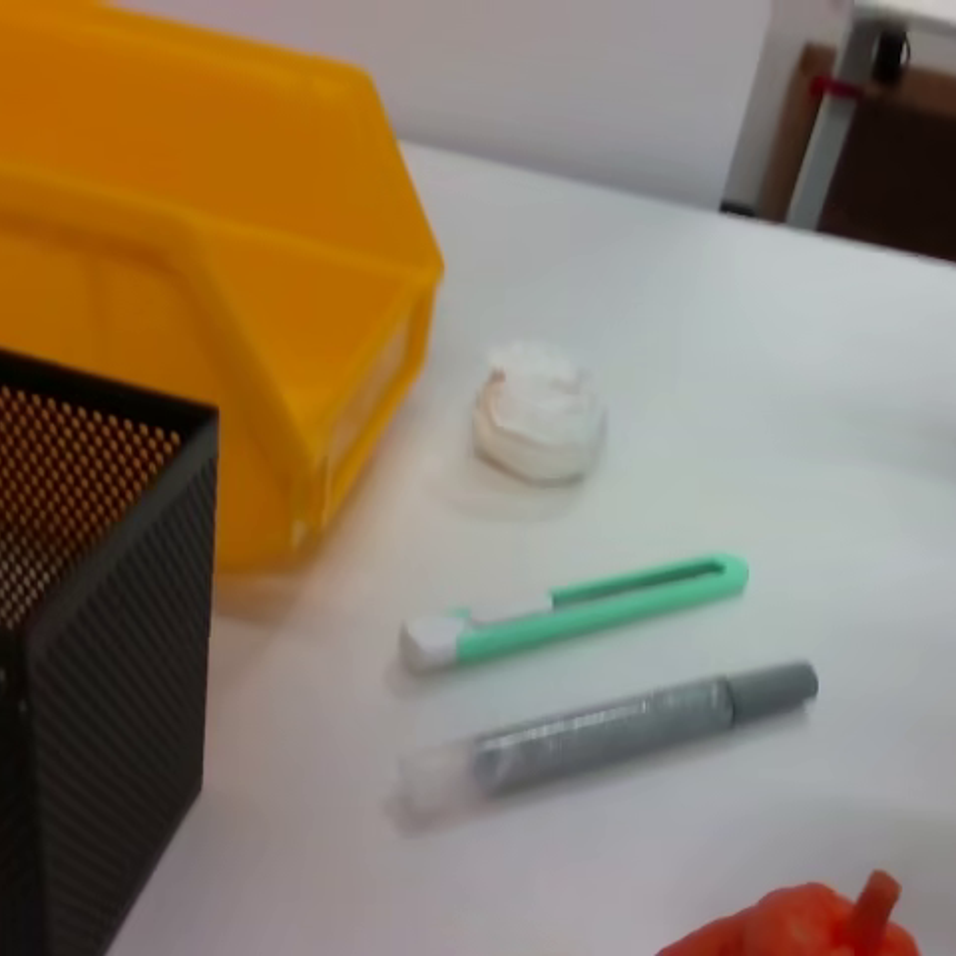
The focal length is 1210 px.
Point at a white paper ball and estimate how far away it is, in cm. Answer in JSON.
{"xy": [538, 415], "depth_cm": 44.2}
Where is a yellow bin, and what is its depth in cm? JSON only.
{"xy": [170, 259], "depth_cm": 29.6}
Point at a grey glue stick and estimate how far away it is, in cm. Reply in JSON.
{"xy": [608, 733], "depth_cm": 32.9}
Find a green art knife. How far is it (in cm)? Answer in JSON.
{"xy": [576, 612], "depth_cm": 37.6}
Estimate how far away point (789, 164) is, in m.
2.427
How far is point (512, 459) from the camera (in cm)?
44.6
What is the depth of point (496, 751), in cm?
31.5
